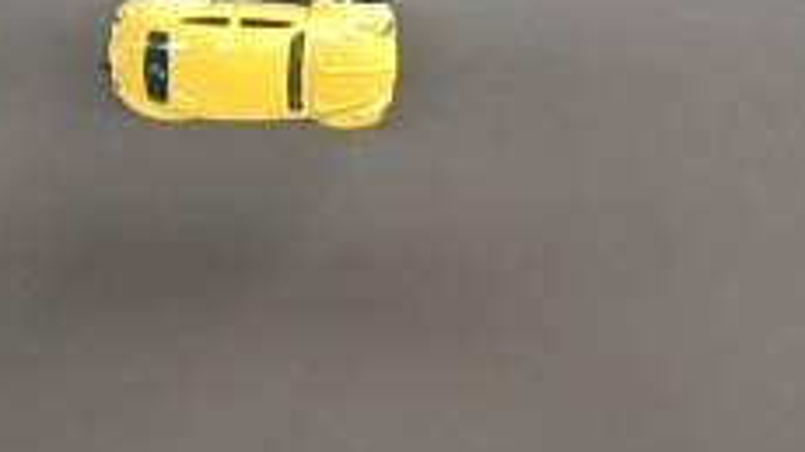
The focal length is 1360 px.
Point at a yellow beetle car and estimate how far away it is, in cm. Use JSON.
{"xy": [194, 54], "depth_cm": 46.4}
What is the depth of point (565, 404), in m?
0.54
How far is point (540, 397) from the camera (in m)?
0.54
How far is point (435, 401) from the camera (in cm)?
53.9
